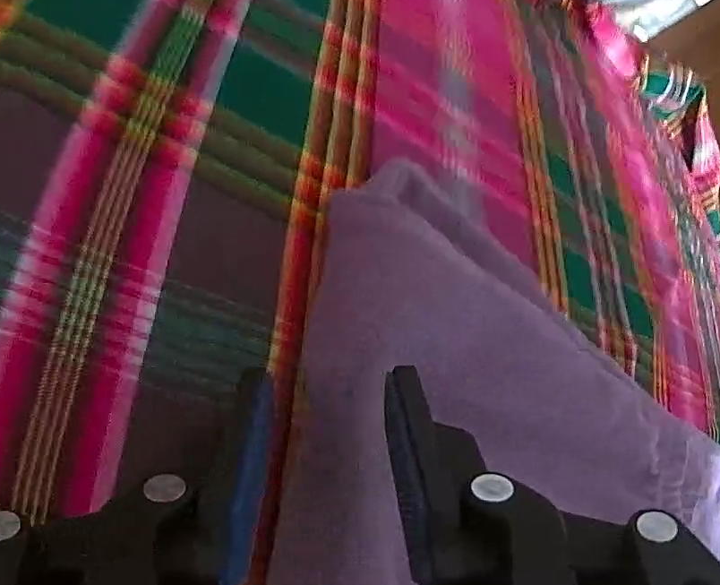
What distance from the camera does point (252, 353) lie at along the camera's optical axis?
157mm

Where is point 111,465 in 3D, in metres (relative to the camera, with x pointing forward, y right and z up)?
(0.121, -0.060, -0.044)

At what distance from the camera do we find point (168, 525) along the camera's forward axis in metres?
0.074

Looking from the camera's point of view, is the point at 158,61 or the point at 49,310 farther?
the point at 158,61

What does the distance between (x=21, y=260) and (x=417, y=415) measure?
10.2 centimetres

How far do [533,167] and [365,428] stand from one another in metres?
0.215

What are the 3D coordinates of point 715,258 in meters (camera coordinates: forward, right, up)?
(0.604, 0.460, 0.032)

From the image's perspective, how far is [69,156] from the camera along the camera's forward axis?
0.136 m

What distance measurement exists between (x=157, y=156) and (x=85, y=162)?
0.024 m

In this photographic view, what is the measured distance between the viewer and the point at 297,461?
15.2 centimetres

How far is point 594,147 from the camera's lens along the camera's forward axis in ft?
1.313

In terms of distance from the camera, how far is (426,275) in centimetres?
19.6

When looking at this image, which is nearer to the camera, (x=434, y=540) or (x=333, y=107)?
(x=434, y=540)

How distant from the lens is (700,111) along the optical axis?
1.952 feet

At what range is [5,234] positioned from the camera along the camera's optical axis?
0.389 feet

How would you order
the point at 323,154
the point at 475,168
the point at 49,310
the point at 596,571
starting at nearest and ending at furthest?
the point at 596,571
the point at 49,310
the point at 323,154
the point at 475,168

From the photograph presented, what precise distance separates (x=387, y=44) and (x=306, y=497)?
0.698ft

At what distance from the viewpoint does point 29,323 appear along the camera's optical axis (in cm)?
11.7

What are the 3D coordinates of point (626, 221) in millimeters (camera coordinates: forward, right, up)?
(393, 209, 51)

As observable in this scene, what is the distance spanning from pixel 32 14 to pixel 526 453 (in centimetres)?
24.2

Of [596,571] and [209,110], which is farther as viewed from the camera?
[209,110]

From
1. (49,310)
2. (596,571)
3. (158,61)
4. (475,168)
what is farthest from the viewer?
(475,168)

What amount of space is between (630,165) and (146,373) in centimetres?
46.6
